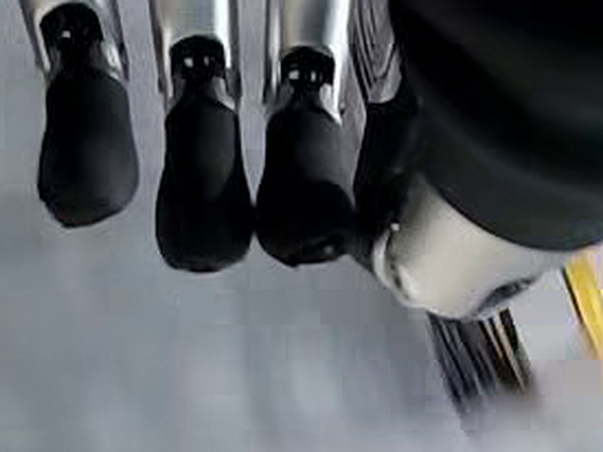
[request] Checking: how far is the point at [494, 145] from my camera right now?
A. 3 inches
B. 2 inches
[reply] A. 3 inches
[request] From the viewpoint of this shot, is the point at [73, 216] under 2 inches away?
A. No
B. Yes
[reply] A. No
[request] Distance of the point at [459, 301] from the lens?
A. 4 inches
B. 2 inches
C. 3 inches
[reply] A. 4 inches
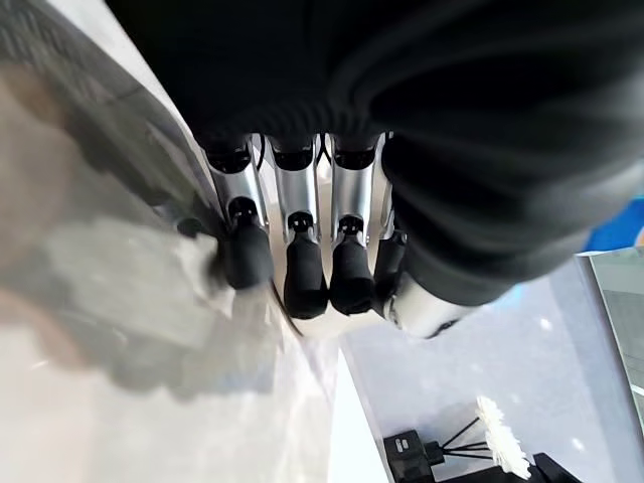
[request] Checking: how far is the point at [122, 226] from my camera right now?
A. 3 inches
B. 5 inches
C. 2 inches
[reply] A. 3 inches
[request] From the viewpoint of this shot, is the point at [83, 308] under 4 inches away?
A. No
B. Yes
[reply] B. Yes
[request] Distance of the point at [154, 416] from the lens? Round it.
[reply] 3 inches.
